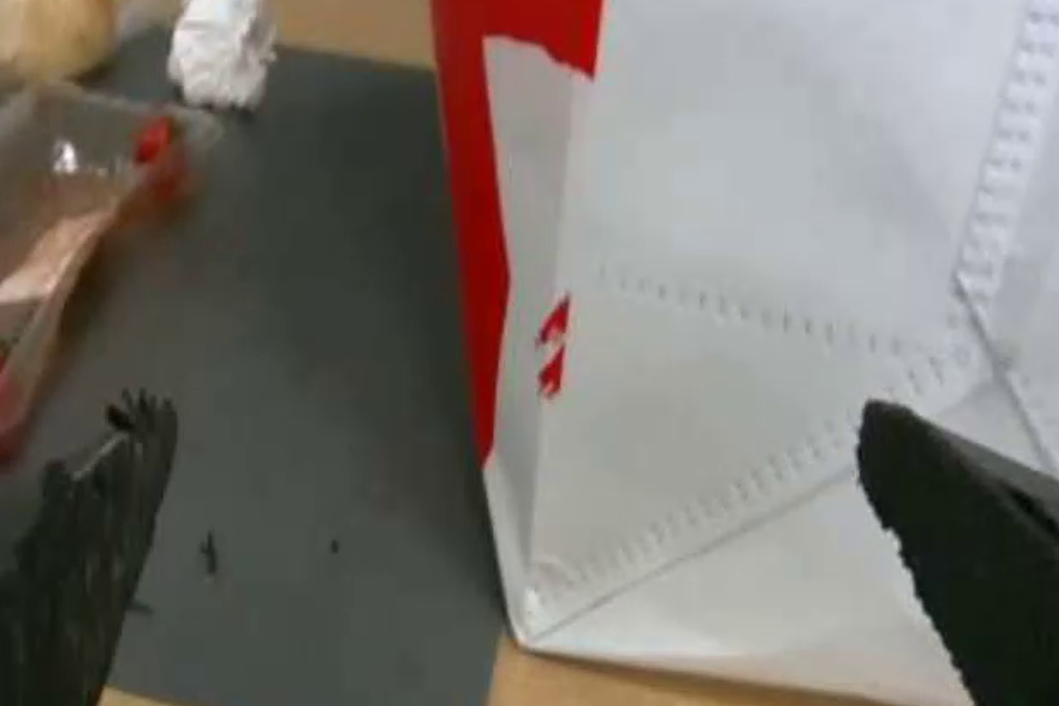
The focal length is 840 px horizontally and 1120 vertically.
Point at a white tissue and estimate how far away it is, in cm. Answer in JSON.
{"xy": [226, 31], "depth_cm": 48.3}
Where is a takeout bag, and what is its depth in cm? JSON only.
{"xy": [839, 109], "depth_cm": 18.2}
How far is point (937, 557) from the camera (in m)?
0.107
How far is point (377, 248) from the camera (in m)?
0.412
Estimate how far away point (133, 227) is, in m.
0.403
